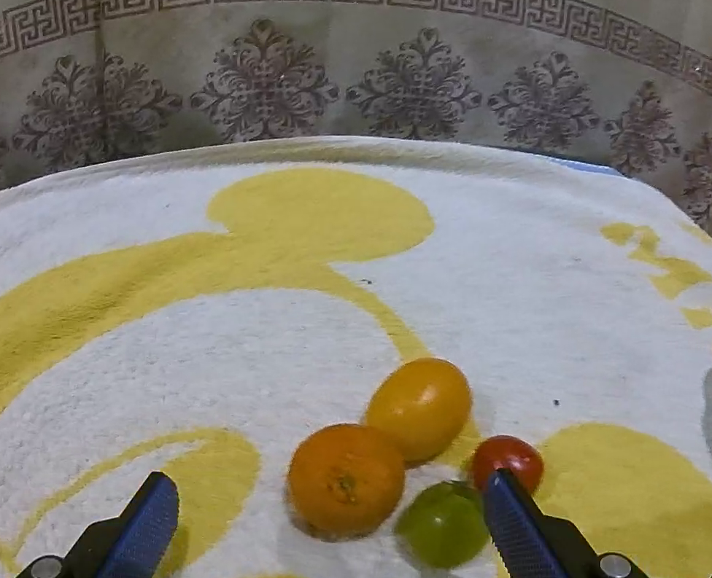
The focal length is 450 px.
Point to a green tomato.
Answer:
(440, 522)

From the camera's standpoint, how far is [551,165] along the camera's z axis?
14.41 inches

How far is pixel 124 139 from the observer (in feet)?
1.26

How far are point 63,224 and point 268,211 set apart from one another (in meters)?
0.15

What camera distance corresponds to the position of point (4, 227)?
0.26 m

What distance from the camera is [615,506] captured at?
15.0 cm

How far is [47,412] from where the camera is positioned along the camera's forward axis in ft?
0.52

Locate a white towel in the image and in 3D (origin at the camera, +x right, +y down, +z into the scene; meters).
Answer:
(262, 347), at (-0.043, 0.027, 0.204)

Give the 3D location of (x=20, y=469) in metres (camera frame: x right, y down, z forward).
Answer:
(-0.140, 0.070, 0.136)

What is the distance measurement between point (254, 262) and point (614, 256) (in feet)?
0.79

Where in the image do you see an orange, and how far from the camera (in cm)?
(346, 480), 12.5 cm

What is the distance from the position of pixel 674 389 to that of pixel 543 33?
383 millimetres

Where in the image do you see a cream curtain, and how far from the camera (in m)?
(335,55), 0.389 m

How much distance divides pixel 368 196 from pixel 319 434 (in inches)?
8.66

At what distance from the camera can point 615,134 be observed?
1.556 feet

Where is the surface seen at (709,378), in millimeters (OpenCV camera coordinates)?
(214, 44, 204)

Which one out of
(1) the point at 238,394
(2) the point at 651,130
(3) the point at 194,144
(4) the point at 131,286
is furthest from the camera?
(2) the point at 651,130

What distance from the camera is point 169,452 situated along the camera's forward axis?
0.16m

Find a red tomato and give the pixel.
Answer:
(510, 459)

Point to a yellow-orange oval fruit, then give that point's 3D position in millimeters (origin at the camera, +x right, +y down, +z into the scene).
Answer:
(419, 409), at (23, 43, 155)

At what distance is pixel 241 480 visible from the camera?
0.15m

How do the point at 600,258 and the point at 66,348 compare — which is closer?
the point at 66,348
